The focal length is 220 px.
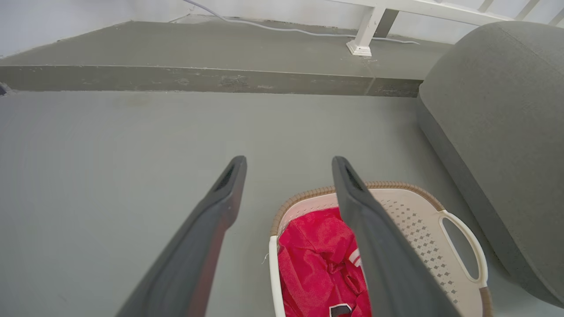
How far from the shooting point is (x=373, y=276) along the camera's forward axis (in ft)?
0.213

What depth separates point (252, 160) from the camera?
1.594 feet

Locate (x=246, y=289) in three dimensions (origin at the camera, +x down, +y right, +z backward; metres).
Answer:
(0.224, -0.056, -0.346)

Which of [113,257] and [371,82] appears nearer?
[113,257]

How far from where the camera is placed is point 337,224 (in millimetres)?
351

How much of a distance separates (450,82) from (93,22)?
912 millimetres

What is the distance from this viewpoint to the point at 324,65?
62.9 centimetres

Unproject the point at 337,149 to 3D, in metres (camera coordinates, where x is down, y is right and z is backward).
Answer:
(-0.006, 0.142, -0.542)

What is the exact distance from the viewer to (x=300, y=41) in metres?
0.693

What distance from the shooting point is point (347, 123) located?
602 millimetres

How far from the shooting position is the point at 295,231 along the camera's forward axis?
33.2cm

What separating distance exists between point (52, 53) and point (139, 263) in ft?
1.802

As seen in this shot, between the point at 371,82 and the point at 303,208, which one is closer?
the point at 303,208

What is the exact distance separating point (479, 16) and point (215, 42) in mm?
824

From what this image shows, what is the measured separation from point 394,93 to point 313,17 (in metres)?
0.404

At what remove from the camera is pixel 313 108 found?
617mm

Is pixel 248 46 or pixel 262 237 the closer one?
pixel 262 237
